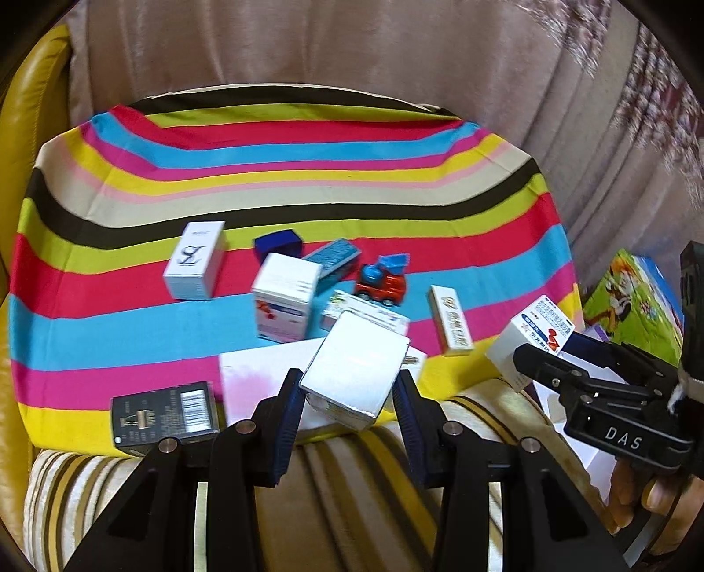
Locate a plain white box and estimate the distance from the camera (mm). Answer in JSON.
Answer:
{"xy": [354, 374], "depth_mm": 105}

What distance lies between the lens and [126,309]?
0.212 m

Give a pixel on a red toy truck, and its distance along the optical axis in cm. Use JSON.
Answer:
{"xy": [381, 284], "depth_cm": 26.3}

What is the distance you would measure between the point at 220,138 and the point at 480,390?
1.982 feet

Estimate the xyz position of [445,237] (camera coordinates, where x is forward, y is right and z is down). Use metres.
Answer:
(0.383, 0.149, -0.102)

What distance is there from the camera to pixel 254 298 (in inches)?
7.15

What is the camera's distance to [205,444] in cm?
7.2

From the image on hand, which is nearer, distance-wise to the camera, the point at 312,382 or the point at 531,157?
the point at 312,382

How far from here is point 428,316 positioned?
0.918ft

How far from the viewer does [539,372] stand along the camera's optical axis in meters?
0.121

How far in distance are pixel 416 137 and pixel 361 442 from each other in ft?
2.124

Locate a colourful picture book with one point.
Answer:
[634,299]

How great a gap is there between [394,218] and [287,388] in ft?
1.122

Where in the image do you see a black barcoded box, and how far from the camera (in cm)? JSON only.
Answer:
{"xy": [165, 418], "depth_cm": 13.5}

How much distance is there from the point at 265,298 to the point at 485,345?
0.762 feet

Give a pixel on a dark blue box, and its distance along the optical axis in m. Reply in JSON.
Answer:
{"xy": [278, 243], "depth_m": 0.269}

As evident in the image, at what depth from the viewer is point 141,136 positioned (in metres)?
0.328

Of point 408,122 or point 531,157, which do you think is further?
point 408,122

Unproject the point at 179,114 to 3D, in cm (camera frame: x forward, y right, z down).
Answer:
(37.6, -34.3, -39.2)

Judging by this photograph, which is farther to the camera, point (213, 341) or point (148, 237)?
point (148, 237)

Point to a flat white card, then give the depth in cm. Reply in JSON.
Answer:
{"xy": [260, 374], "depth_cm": 17.4}

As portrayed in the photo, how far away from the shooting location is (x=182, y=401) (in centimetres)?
14.5

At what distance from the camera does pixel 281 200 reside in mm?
365
